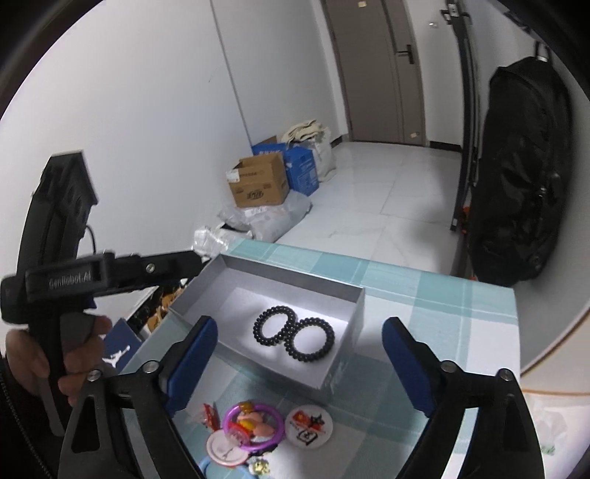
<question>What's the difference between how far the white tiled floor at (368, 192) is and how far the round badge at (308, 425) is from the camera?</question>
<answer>roughly 115 cm</answer>
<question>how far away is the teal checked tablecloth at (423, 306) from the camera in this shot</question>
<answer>roughly 23 cm</answer>
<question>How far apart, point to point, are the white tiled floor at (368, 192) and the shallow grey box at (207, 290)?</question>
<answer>roughly 125 cm</answer>
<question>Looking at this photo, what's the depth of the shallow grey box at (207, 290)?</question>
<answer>roughly 26 cm</answer>
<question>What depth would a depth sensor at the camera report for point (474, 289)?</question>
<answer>roughly 22 cm</answer>
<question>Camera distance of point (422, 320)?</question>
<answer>roughly 21 cm</answer>
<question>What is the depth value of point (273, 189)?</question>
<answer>roughly 106 cm</answer>
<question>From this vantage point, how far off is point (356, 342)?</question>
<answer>roughly 21 cm</answer>
